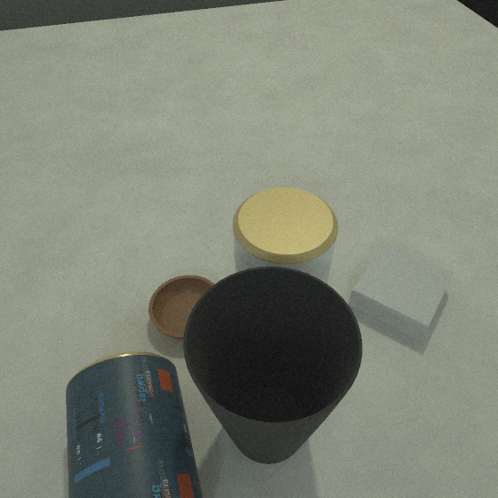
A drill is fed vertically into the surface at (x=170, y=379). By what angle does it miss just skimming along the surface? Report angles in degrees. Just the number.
26
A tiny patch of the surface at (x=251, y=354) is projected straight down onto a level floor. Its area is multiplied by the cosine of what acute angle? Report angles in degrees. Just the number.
82
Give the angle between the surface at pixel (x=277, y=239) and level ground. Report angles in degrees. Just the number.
0
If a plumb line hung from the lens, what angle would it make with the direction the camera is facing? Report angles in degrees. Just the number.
41
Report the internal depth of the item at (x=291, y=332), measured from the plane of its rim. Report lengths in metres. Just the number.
0.123
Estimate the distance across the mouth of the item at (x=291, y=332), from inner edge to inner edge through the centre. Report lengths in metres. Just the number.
0.088
